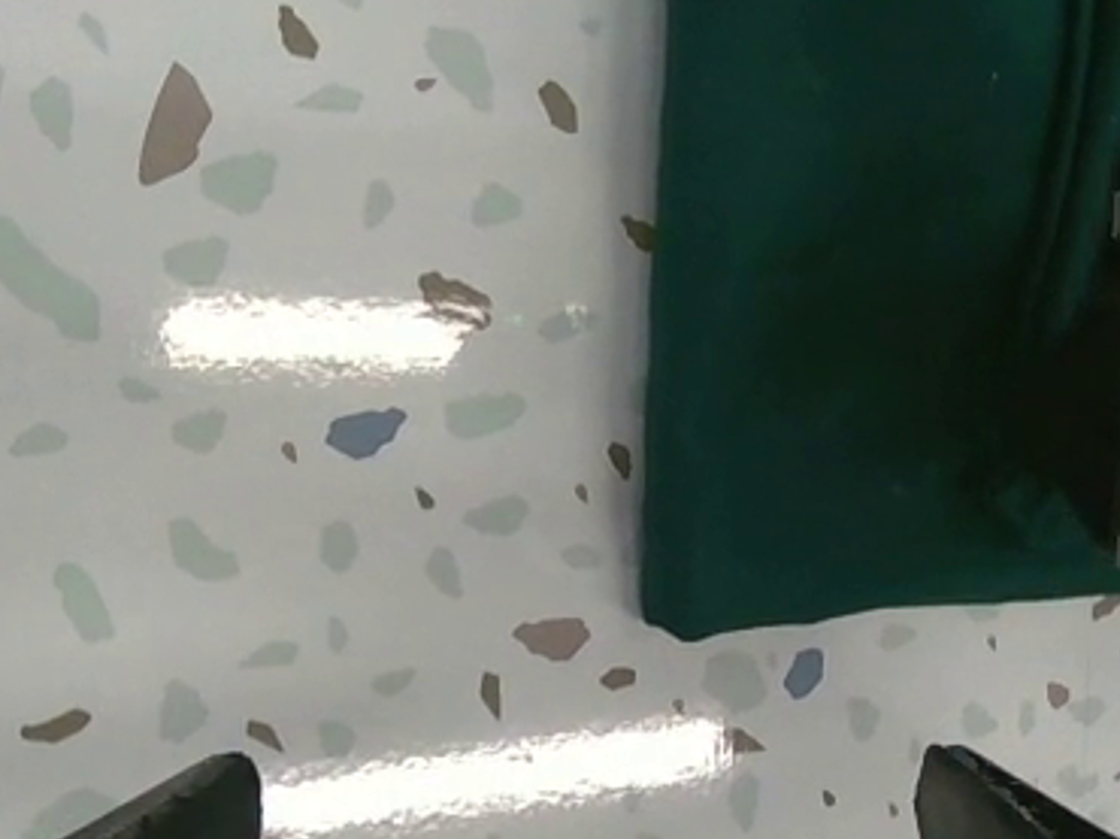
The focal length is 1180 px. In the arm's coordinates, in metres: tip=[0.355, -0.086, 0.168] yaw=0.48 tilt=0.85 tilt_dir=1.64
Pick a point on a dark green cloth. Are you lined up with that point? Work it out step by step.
Dark green cloth: pixel (927, 28)
Going straight down, the gripper lands at: (349, 621)
Error right in the picture ~ 0.138 m
Error up in the picture ~ 0.149 m
Picture right, in the arm's axes = (cos(yaw), sin(yaw)) = (cos(0.48), sin(0.48)) = (0.887, 0.462)
Picture up, in the arm's axes = (-sin(yaw), cos(yaw)) = (-0.462, 0.887)
Move = error right * picture right + error up * picture up = 0.138 * (0.887, 0.462) + 0.149 * (-0.462, 0.887) = (0.054, 0.196) m
Goal = tip + move = (0.355, -0.086) + (0.054, 0.196) = (0.409, 0.110) m
Distance to move = sqrt(0.054**2 + 0.196**2) = 0.203 m
Lined up (within 0.02 m)? 0.203 >= 0.02, so no
